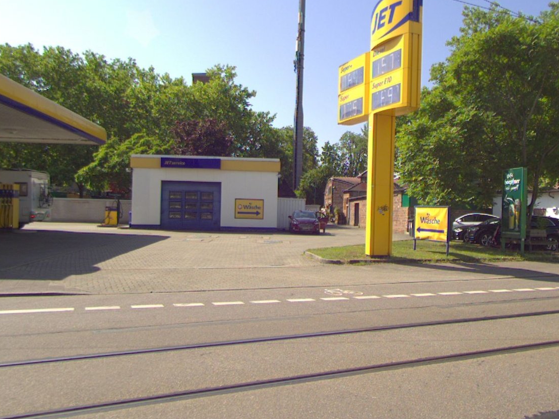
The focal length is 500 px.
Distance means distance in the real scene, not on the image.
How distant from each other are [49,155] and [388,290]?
49.8 meters

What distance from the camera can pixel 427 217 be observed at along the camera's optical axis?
18.1 meters

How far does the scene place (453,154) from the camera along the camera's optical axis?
2001 cm

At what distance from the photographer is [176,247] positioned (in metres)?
18.0

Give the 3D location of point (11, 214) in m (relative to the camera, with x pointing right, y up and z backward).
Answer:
(-12.25, -0.22, -22.63)

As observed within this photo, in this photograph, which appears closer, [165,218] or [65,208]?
[165,218]

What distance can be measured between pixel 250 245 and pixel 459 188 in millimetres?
8575

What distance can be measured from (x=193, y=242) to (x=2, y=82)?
8.53 m

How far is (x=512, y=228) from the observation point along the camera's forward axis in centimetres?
1907

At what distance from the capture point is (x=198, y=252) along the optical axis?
660 inches

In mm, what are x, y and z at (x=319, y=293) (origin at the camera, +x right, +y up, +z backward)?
(768, -1559, -9558)

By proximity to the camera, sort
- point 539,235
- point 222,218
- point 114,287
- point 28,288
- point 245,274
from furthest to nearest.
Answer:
point 222,218, point 539,235, point 245,274, point 114,287, point 28,288

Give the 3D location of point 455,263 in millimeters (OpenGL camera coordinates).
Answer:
(5561, -1640, -15631)

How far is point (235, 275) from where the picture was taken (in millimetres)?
11823

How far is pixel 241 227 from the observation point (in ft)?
103

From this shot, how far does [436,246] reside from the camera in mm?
18724

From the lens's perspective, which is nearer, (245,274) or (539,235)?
(245,274)

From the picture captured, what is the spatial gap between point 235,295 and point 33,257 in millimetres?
7110

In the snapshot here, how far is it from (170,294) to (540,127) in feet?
72.3

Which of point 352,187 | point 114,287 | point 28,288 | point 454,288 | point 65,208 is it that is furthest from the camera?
point 352,187

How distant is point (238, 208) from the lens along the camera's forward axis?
103ft

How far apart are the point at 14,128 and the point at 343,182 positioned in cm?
4948

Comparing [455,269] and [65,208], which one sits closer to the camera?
[455,269]
